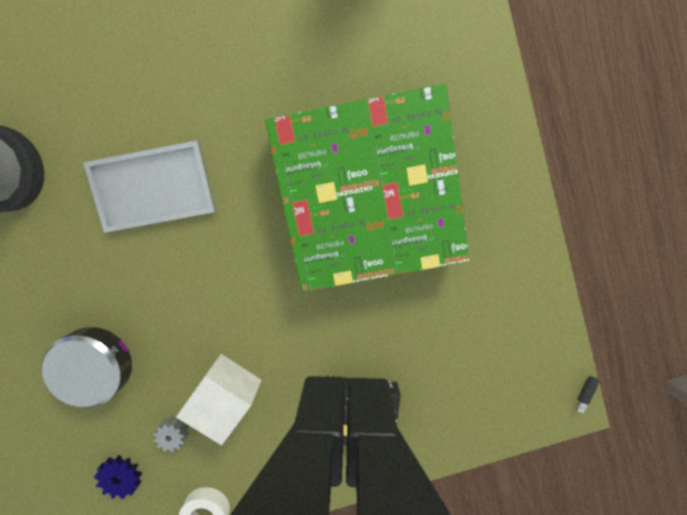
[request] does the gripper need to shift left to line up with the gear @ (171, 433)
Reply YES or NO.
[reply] YES.
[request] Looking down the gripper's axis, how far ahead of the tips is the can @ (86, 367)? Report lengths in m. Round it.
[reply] 0.30 meters.
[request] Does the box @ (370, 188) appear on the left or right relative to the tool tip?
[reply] Right.
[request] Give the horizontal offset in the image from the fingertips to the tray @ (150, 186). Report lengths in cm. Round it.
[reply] Left 21 centimeters.
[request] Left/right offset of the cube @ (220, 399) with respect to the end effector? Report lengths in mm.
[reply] Left 135 millimeters.
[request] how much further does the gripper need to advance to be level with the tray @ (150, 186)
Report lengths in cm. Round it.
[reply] 33 centimeters.
